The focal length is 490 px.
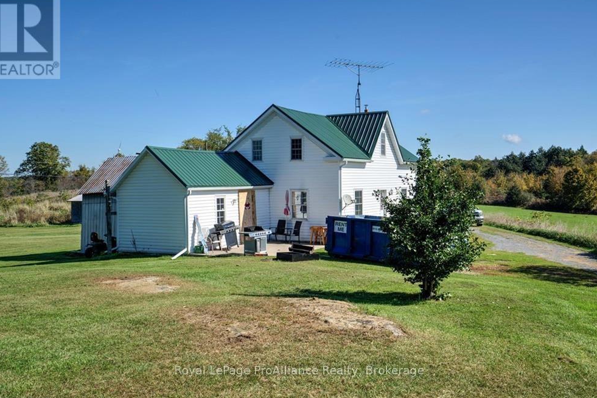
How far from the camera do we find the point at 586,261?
19771 mm

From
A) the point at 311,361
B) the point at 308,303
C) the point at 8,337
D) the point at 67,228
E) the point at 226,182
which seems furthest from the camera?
the point at 67,228

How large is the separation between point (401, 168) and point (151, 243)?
54.8 ft

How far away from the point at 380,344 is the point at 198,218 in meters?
14.6

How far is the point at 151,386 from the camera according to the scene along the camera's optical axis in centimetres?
589

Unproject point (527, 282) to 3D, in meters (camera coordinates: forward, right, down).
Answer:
(14.09, 6.59, 2.41)

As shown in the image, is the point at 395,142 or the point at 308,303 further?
the point at 395,142

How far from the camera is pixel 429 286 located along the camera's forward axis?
35.4 ft

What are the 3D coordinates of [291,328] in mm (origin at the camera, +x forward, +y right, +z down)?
(7822, -117, 2066)

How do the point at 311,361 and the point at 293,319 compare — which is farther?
the point at 293,319

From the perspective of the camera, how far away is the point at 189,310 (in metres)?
9.08

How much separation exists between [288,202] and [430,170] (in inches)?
570

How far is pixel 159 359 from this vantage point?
6651 mm

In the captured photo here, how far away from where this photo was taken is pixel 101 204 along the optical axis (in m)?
23.3

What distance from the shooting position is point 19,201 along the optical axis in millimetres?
49486

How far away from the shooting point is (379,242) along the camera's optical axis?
18012 mm

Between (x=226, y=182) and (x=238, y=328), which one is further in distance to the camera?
(x=226, y=182)

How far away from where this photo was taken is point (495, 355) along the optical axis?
22.7 ft

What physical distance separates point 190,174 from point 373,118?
1199cm

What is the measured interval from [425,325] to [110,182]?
32800 mm

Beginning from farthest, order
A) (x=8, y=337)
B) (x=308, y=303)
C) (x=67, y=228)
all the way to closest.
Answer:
(x=67, y=228), (x=308, y=303), (x=8, y=337)

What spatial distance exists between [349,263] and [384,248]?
1.38 m

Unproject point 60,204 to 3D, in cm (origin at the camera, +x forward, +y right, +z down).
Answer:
(4926, -2393, 58)
